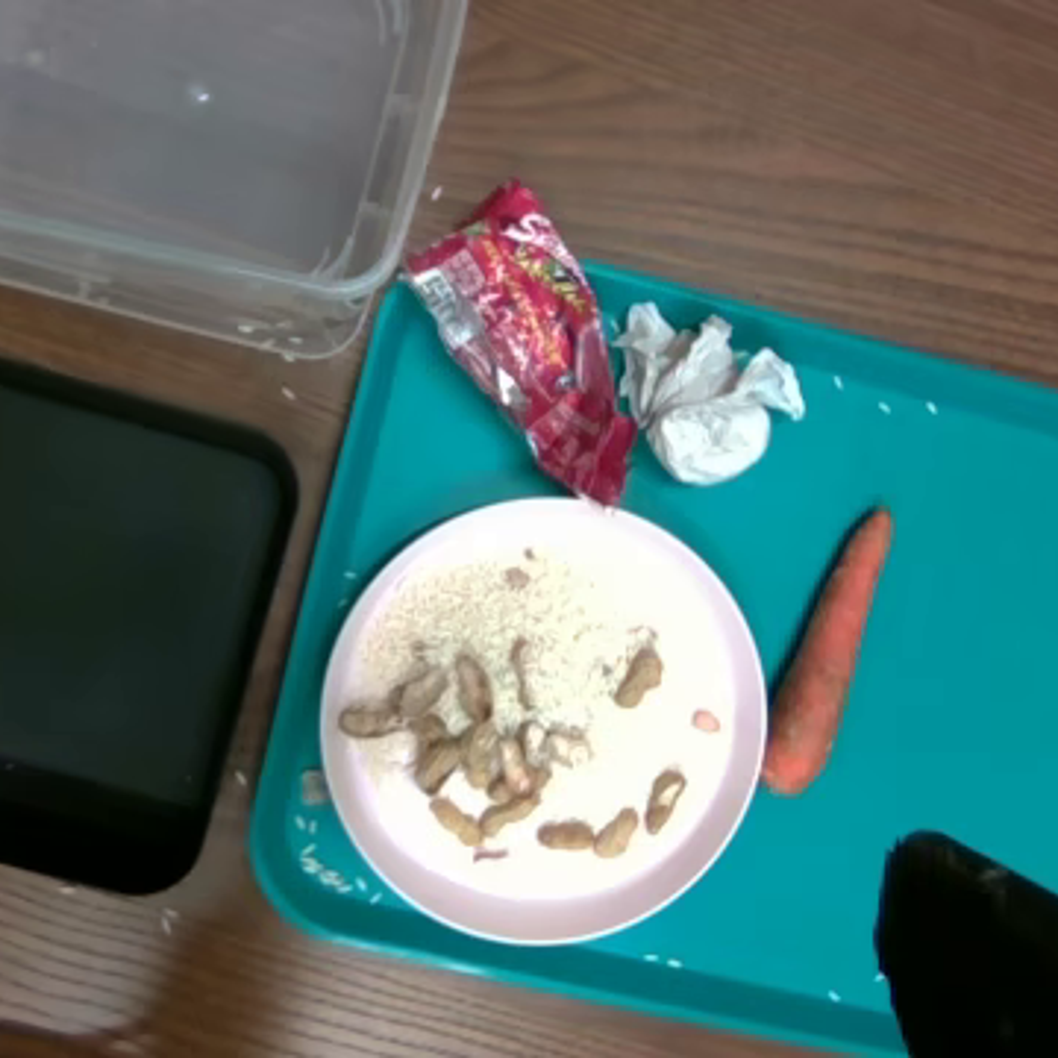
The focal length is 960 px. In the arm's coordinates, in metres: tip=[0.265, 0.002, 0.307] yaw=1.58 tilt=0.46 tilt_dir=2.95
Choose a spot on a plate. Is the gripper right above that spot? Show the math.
Plate: at (598, 897)
Where the gripper would land: (357, 613)
Error right in the image ≈ 0.103 m
Error up in the image ≈ -0.123 m
Image right, in the arm's axes = (cos(yaw), sin(yaw)) = (cos(1.58), sin(1.58)) = (-0.009, 1.000)
Image up, in the arm's axes = (-sin(yaw), cos(yaw)) = (-1.000, -0.009)
Move = error right × image right + error up × image up = 0.103 × (-0.009, 1.000) + (-0.123) × (-1.000, -0.009) = (0.122, 0.104) m
Goal = tip + move = (0.265, 0.002) + (0.122, 0.104) = (0.387, 0.106) m
Length of the move = √(0.122² + 0.104²) = 0.160 m
Lined up (within 0.02 m)? 0.160 ≥ 0.02, so no
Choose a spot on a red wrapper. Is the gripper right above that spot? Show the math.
Red wrapper: at (501, 289)
Where the gripper would land: (357, 613)
Error right in the image ≈ 0.056 m
Error up in the image ≈ 0.130 m
Image right, in the arm's axes = (cos(yaw), sin(yaw)) = (cos(1.58), sin(1.58)) = (-0.009, 1.000)
Image up, in the arm's axes = (-sin(yaw), cos(yaw)) = (-1.000, -0.009)
Move = error right × image right + error up × image up = 0.056 × (-0.009, 1.000) + 0.130 × (-1.000, -0.009) = (-0.131, 0.055) m
Goal = tip + move = (0.265, 0.002) + (-0.131, 0.055) = (0.134, 0.057) m
Length of the move = √((-0.131)² + 0.055²) = 0.142 m
Lined up (within 0.02 m)? 0.142 ≥ 0.02, so no
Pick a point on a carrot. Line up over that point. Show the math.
Carrot: at (809, 706)
Where the gripper would land: (357, 613)
Error right in the image ≈ 0.188 m
Error up in the image ≈ -0.039 m
Image right, in the arm's axes = (cos(yaw), sin(yaw)) = (cos(1.58), sin(1.58)) = (-0.009, 1.000)
Image up, in the arm's axes = (-sin(yaw), cos(yaw)) = (-1.000, -0.009)
Move = error right × image right + error up × image up = 0.188 × (-0.009, 1.000) + (-0.039) × (-1.000, -0.009) = (0.037, 0.188) m
Goal = tip + move = (0.265, 0.002) + (0.037, 0.188) = (0.302, 0.190) m
Length of the move = √(0.037² + 0.188²) = 0.192 m
Lined up before moving (within 0.02 m)? 0.192 ≥ 0.02, so no
